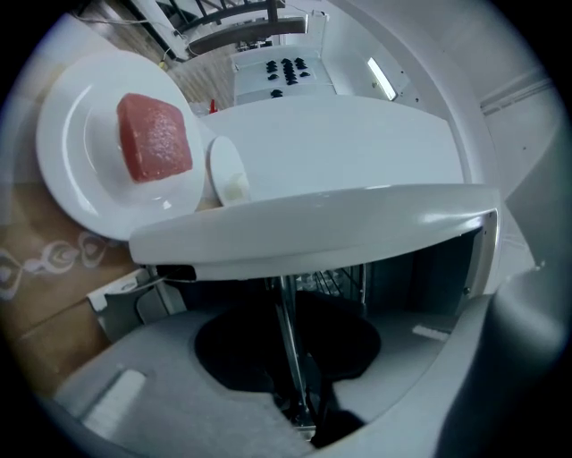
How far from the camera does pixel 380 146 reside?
0.498m

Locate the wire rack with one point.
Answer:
(332, 283)

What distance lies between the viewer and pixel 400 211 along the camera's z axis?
36mm

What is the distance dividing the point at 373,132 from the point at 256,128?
54.7cm

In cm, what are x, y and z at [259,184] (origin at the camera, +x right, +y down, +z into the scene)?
(-10.2, -17.6, 53.0)

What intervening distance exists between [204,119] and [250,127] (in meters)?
0.281

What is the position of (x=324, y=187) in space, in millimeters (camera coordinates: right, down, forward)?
(162, -163, 520)

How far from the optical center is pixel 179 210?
9.8cm

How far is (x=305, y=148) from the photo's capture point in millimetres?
512

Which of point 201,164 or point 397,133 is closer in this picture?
point 201,164

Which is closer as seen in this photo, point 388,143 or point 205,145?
point 205,145

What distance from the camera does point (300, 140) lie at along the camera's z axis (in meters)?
0.510

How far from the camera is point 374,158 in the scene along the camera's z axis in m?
0.505

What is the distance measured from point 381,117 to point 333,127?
0.978ft

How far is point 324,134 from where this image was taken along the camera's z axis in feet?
1.656

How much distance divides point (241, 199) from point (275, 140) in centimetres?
41.2

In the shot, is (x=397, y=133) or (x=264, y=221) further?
(x=397, y=133)

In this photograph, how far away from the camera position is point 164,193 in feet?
0.271
